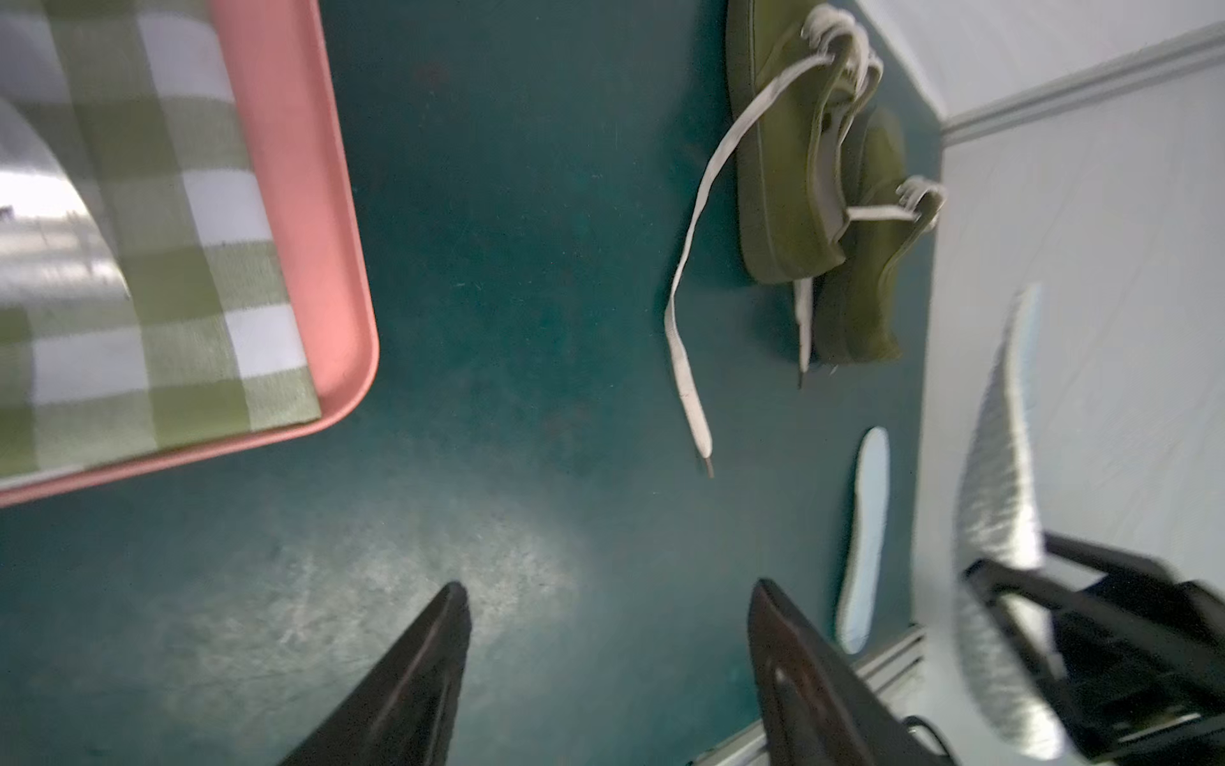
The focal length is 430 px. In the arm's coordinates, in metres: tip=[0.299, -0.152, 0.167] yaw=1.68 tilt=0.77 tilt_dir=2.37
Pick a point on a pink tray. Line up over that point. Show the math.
Pink tray: at (270, 33)
Going straight down, the gripper lands at: (428, 475)
Gap right in the picture ~ -0.063 m
Gap up in the picture ~ 0.181 m
Picture right, in the arm's axes = (cos(yaw), sin(yaw)) = (cos(1.68), sin(1.68)) = (-0.109, 0.994)
Picture up, in the arm's axes = (-sin(yaw), cos(yaw)) = (-0.994, -0.109)
Move = gap right * picture right + gap up * picture up = -0.063 * (-0.109, 0.994) + 0.181 * (-0.994, -0.109) = (-0.173, -0.082) m
New position = tip + move = (0.299, -0.152) + (-0.173, -0.082) = (0.126, -0.234) m
Length of the move = sqrt((-0.173)**2 + (-0.082)**2) = 0.191 m
Lined up before moving (within 0.02 m)? 0.191 >= 0.02, so no
